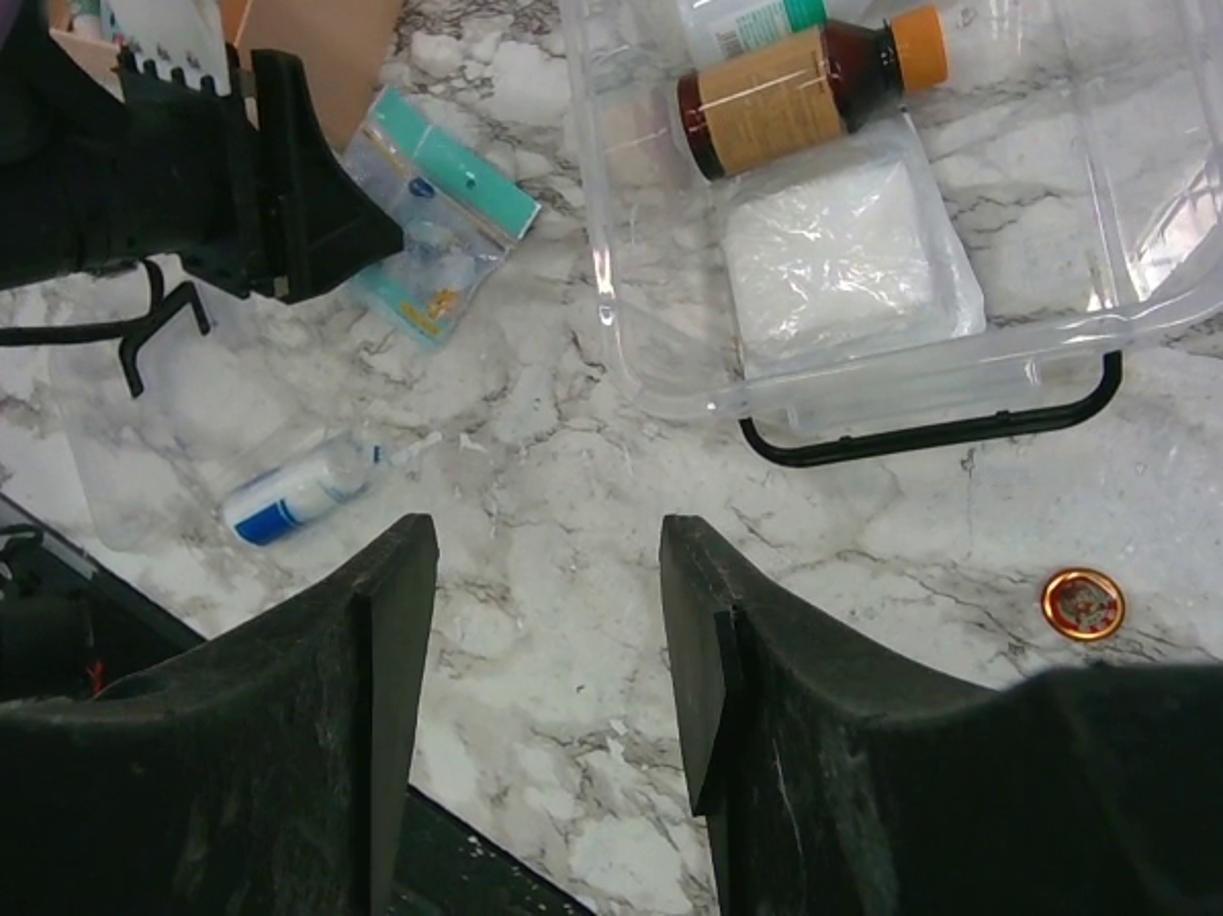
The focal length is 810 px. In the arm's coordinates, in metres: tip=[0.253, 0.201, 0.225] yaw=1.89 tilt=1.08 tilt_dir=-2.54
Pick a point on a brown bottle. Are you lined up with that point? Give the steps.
Brown bottle: pixel (810, 88)
Spot straight below the gripper: (791, 529)
Error right in the image ≈ 0.026 m
Error up in the image ≈ 0.163 m
Image right, in the arm's axes = (cos(yaw), sin(yaw)) = (cos(1.89), sin(1.89)) = (-0.314, 0.949)
Image up, in the arm's axes = (-sin(yaw), cos(yaw)) = (-0.949, -0.314)
Move = error right · image right + error up · image up = 0.026 · (-0.314, 0.949) + 0.163 · (-0.949, -0.314) = (-0.163, -0.027) m
Target = tip + move = (0.253, 0.201) + (-0.163, -0.027) = (0.090, 0.174) m
Length of the move = √((-0.163)² + (-0.027)²) = 0.165 m
Lined up (within 0.02 m)? 0.165 ≥ 0.02, so no
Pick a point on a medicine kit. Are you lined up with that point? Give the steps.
Medicine kit: pixel (1068, 148)
Spot straight below the gripper: (791, 529)
Error right in the image ≈ 0.112 m
Error up in the image ≈ 0.141 m
Image right, in the arm's axes = (cos(yaw), sin(yaw)) = (cos(1.89), sin(1.89)) = (-0.314, 0.949)
Image up, in the arm's axes = (-sin(yaw), cos(yaw)) = (-0.949, -0.314)
Move = error right · image right + error up · image up = 0.112 · (-0.314, 0.949) + 0.141 · (-0.949, -0.314) = (-0.169, 0.062) m
Target = tip + move = (0.253, 0.201) + (-0.169, 0.062) = (0.084, 0.263) m
Length of the move = √((-0.169)² + 0.062²) = 0.180 m
Lined up (within 0.02 m)? 0.180 ≥ 0.02, so no
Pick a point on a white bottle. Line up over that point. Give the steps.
White bottle: pixel (324, 477)
Spot straight below the gripper: (791, 529)
Error right in the image ≈ -0.231 m
Error up in the image ≈ 0.028 m
Image right, in the arm's axes = (cos(yaw), sin(yaw)) = (cos(1.89), sin(1.89)) = (-0.314, 0.949)
Image up, in the arm's axes = (-sin(yaw), cos(yaw)) = (-0.949, -0.314)
Move = error right · image right + error up · image up = -0.231 · (-0.314, 0.949) + 0.028 · (-0.949, -0.314) = (0.046, -0.228) m
Target = tip + move = (0.253, 0.201) + (0.046, -0.228) = (0.299, -0.027) m
Length of the move = √(0.046² + (-0.228)²) = 0.233 m
Already lined up (within 0.02 m)? 0.233 ≥ 0.02, so no
